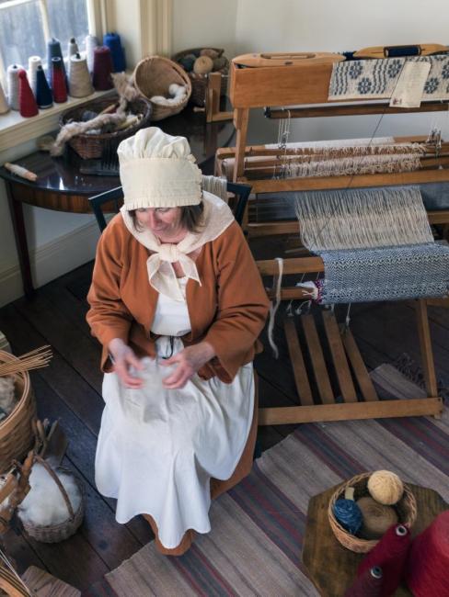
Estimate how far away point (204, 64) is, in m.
2.789
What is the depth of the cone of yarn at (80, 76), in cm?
259.8
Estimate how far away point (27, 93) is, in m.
2.451
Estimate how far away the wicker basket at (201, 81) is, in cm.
279.1
